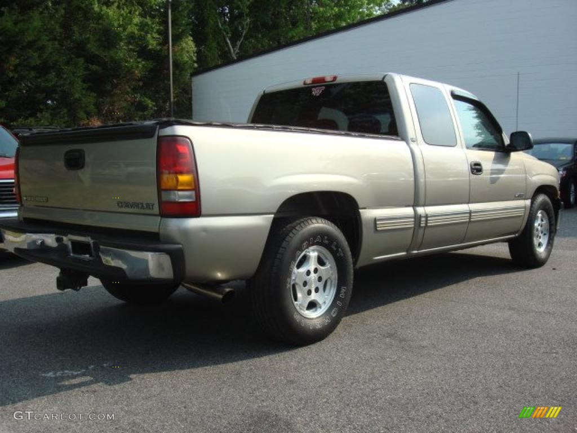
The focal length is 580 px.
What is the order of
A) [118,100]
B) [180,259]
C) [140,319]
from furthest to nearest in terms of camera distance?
[118,100] > [140,319] > [180,259]

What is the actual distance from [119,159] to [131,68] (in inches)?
1059

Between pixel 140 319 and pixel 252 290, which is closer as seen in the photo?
pixel 252 290

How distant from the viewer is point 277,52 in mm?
23938

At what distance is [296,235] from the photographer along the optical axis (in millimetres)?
3654

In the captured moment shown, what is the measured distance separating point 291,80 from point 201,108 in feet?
20.5

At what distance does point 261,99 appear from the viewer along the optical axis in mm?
5773

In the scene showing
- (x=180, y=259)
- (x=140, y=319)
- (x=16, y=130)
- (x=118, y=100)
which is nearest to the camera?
(x=180, y=259)

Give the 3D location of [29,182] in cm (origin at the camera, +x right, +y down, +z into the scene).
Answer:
(-186, -24, 414)

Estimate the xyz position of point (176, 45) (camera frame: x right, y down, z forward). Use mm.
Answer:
(-6026, -9182, 31078)

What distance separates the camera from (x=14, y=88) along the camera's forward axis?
765 inches

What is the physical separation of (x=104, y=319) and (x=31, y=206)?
1032mm

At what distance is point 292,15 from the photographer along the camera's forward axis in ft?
134

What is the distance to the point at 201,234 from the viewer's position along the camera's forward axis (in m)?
3.21

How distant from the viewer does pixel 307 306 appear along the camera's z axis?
3875mm

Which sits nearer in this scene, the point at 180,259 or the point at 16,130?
the point at 180,259

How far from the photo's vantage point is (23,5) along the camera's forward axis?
65.5ft

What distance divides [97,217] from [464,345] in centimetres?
252

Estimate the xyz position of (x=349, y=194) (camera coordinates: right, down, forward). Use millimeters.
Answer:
(428, -156, 4039)

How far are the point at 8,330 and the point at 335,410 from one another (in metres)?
2.66

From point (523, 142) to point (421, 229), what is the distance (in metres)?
1.85

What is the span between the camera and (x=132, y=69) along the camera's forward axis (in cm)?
2866
